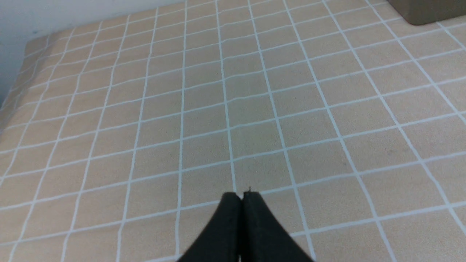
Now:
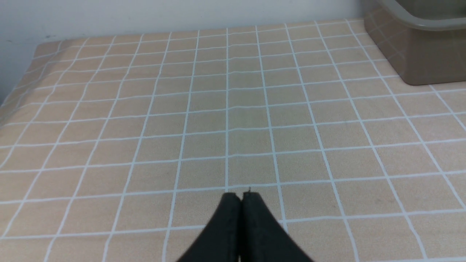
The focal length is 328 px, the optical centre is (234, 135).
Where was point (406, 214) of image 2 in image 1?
[422, 162]
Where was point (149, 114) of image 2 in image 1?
[144, 97]
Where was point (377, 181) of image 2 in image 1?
[388, 131]
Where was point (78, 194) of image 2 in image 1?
[85, 188]
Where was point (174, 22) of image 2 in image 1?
out of view
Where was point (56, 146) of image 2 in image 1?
[58, 142]
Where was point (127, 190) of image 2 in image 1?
[133, 177]
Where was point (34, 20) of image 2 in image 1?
[17, 18]
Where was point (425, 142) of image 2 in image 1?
[437, 83]
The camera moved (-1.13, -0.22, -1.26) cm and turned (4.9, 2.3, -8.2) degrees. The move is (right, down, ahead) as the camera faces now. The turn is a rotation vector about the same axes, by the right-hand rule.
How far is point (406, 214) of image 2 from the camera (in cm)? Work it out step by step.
In image 1: (422, 162)
Lens distortion: small
Corrected for the turn = (422, 162) rotated by (-4.9, -2.3, 8.2) degrees = (400, 215)
Shift in x = 400 - 406 = -6 px, too small to triangulate
Depth by eye: about 26.0 cm
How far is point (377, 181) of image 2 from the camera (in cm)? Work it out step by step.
In image 1: (388, 131)
Lens distortion: small
Corrected for the turn = (388, 131) rotated by (-4.9, -2.3, 8.2) degrees = (370, 180)
Shift in x = 370 - 377 = -7 px, too small to triangulate
Depth by eye: about 28.7 cm
